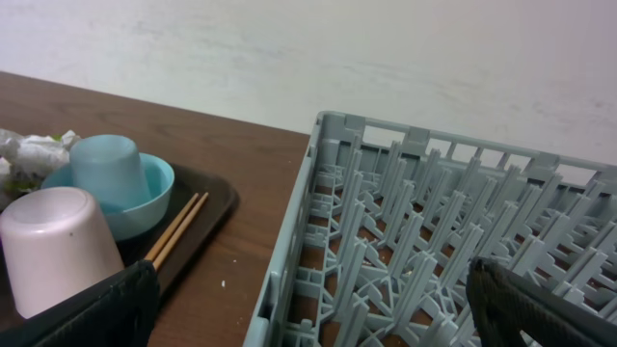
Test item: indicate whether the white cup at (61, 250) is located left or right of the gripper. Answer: left
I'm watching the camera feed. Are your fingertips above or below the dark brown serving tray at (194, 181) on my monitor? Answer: below
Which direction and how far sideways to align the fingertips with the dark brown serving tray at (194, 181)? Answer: left 5.9 in
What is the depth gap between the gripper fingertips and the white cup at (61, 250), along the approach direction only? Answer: 3.7 in
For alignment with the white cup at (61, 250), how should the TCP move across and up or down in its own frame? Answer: left 6.5 in; down 2.5 in
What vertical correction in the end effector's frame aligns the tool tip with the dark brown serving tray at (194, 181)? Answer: down 4.4 in
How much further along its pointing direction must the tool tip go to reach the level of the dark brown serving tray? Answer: 11.7 in
